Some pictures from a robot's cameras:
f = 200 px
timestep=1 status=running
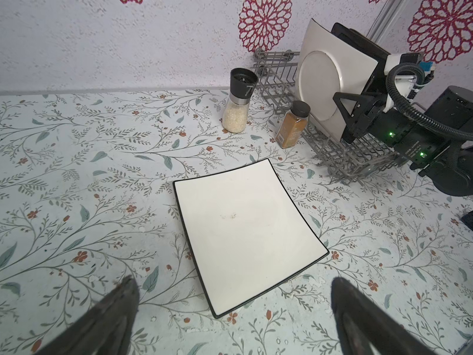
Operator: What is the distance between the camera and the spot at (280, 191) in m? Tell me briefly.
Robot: 0.419 meters.
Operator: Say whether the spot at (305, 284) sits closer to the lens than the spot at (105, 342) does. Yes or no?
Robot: No
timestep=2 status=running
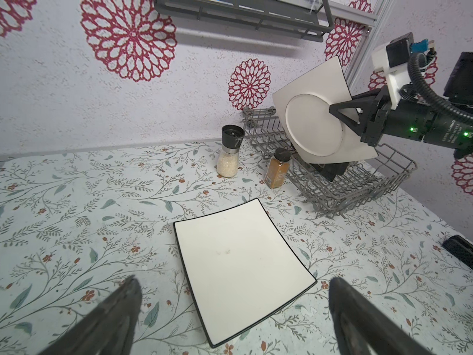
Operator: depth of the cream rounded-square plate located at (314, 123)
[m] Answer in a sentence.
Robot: That's 0.460 meters.
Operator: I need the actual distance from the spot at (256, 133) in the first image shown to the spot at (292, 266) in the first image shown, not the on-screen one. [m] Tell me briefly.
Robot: 0.321 meters
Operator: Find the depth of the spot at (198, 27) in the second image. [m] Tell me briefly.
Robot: 0.539 meters.
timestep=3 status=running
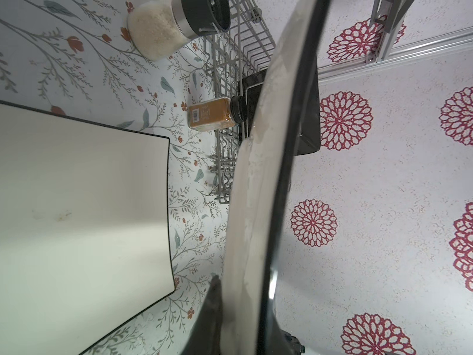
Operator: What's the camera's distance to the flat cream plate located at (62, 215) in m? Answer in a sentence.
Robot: I'd say 0.194 meters.
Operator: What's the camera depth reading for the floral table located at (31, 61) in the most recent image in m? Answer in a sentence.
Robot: I'd say 0.183 meters.
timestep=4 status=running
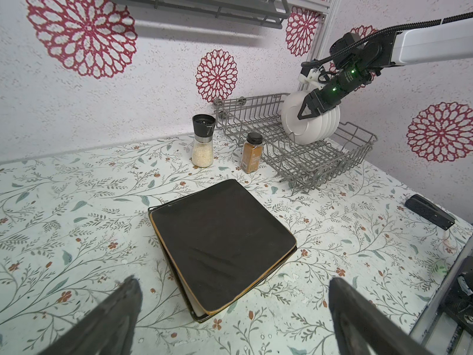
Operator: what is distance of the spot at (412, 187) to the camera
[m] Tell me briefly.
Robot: Approximately 0.701 meters.
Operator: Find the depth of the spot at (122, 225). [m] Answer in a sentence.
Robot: The depth is 0.407 meters.
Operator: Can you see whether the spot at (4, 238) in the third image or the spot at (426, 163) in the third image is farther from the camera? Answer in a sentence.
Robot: The spot at (426, 163) in the third image is further.
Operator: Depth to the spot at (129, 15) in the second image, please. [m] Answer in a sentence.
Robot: The camera is 0.468 meters from the spot at (129, 15) in the second image.
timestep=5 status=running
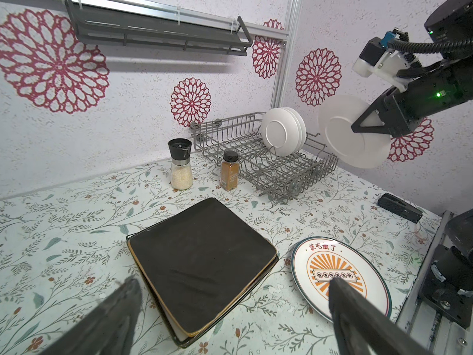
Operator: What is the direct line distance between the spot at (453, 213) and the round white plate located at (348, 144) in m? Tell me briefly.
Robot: Roughly 0.507 meters in a straight line.
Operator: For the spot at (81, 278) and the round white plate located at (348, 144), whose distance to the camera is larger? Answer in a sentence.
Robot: My answer is the round white plate located at (348, 144).
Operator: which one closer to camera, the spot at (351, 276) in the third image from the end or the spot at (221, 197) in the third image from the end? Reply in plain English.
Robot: the spot at (221, 197) in the third image from the end
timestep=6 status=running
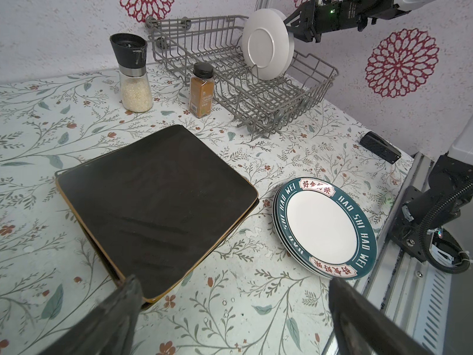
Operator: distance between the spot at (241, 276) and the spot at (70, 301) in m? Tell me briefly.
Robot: 0.208 meters
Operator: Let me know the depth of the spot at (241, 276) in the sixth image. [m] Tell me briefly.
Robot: Looks like 0.289 meters.
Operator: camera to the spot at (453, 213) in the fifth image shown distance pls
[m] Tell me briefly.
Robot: Approximately 0.621 meters.
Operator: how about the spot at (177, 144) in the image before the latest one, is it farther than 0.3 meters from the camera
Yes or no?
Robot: Yes
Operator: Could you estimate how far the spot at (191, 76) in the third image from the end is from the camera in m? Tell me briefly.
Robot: Maybe 0.665 meters.
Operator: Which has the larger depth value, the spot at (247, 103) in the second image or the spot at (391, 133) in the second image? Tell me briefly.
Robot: Farther: the spot at (247, 103) in the second image
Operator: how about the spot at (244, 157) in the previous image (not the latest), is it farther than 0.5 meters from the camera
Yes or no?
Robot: Yes
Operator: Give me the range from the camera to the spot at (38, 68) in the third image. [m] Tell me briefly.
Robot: Somewhere near 0.187 meters.
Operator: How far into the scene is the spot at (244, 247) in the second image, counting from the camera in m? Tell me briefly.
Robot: Estimated at 0.419 meters.
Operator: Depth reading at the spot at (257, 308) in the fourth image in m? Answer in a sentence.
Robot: Its depth is about 0.327 meters.
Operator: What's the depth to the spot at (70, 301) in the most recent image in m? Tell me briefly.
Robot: Roughly 0.232 meters from the viewpoint.
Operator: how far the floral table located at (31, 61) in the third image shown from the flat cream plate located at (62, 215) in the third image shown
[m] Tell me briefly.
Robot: Best guess: 0.137 meters.
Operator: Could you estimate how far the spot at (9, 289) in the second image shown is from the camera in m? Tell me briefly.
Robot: Looks like 0.307 meters.
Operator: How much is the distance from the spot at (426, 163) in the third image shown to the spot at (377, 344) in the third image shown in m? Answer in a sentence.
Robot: It comes to 0.593 meters.
